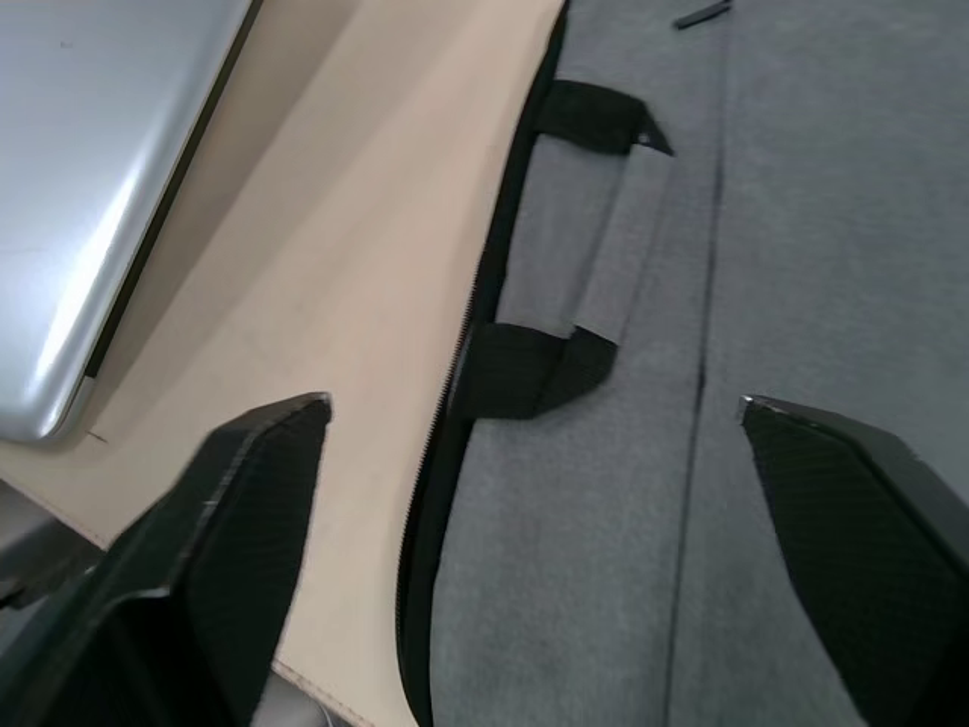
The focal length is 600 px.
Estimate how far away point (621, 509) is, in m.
0.188
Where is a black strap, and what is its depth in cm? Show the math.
Location: (603, 120)
Edges: (545, 101), (667, 141)
Span in pixels = sqrt((667 - 545)**2 + (141 - 101)**2) = 128 px
Actual span ~ 5.3 cm
Distance from the camera = focal length * actual span / span in pixels = 600 * 5.3 / 128 = 24.8 cm
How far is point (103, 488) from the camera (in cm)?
21.0
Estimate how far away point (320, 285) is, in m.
0.240
